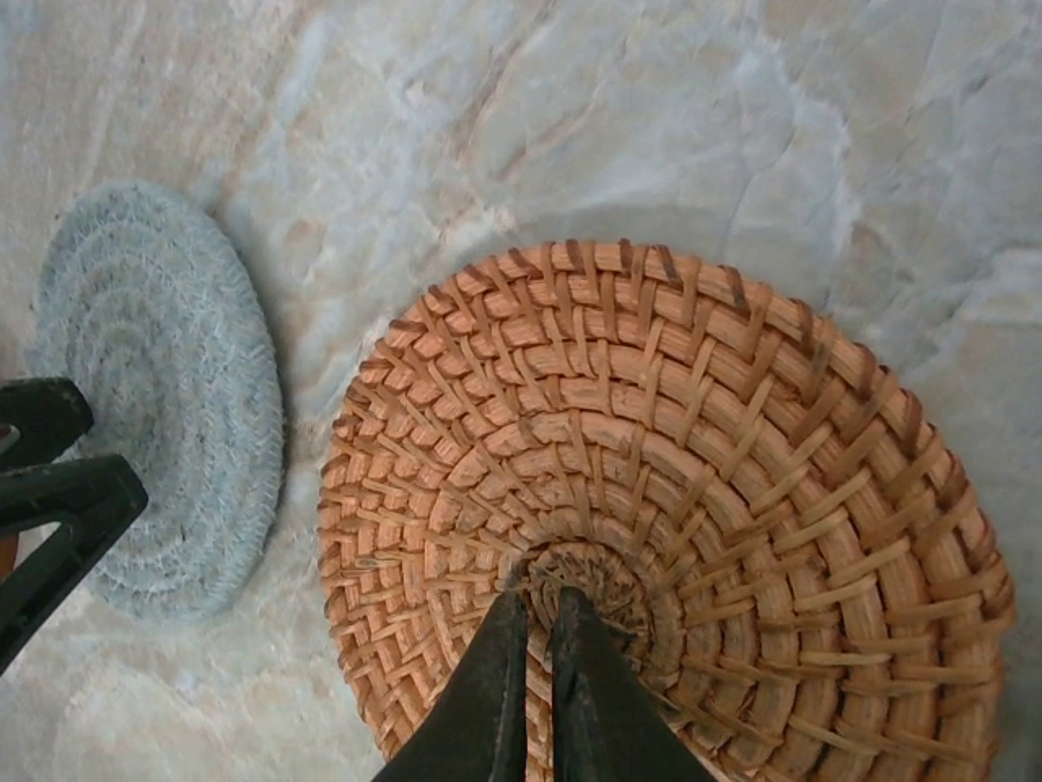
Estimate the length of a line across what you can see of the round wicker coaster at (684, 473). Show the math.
Actual size ≈ 10.1 cm
Edge pixels: (322, 485), (990, 535)
Apparent size = √((990 - 322)² + (535 - 485)²) = 670 px
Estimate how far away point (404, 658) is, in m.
0.11
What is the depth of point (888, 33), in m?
0.07
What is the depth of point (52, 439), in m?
0.16
